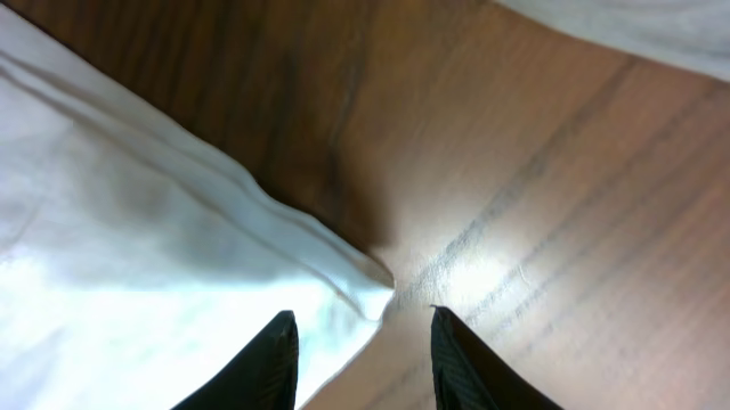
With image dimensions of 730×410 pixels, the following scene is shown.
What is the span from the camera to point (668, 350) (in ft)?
0.456

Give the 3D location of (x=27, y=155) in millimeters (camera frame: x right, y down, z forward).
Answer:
(-93, -13, 102)

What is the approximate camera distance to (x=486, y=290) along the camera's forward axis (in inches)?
4.98

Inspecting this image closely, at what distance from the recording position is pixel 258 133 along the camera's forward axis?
10.8 cm

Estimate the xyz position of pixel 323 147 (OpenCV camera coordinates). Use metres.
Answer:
(-0.011, -0.017, 0.110)

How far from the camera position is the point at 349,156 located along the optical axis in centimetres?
11.1

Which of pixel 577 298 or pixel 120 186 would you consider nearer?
pixel 120 186

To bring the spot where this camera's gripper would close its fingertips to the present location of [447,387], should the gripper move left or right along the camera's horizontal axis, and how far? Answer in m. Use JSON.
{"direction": "right", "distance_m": 0.019}

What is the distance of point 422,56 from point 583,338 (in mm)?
116

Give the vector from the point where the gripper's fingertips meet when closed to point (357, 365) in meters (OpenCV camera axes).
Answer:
(-0.001, 0.023, 0.037)

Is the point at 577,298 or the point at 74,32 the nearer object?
the point at 74,32

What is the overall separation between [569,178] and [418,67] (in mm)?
60

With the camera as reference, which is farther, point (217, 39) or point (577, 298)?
point (577, 298)

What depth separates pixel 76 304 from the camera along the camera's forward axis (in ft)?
0.371

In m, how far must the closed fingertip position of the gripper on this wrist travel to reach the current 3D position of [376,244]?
0.033

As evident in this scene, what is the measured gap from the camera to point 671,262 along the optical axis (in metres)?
0.128

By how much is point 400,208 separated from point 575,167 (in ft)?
0.187

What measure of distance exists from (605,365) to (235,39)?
170 millimetres

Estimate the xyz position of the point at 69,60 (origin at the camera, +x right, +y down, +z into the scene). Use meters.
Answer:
(-0.079, -0.039, 0.099)

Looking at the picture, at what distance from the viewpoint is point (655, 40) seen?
0.107 m

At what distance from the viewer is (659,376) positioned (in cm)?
14.2

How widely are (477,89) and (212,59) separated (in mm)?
76

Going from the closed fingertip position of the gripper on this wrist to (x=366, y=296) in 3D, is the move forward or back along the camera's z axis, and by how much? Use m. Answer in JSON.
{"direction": "forward", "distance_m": 0.025}

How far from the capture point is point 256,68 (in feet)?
0.338

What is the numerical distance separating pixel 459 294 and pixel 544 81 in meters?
0.072
